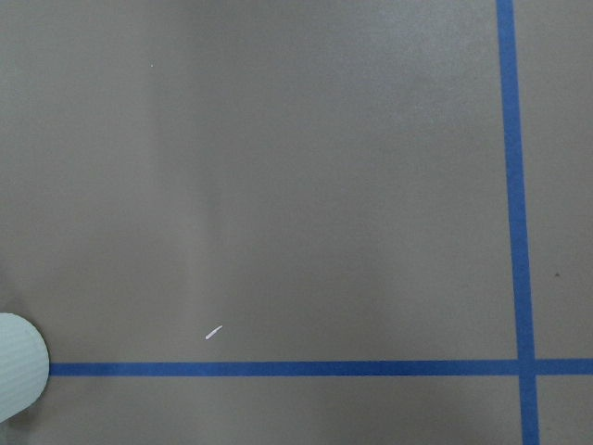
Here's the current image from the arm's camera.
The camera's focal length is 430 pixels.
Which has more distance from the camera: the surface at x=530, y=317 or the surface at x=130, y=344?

The surface at x=130, y=344 is further away.

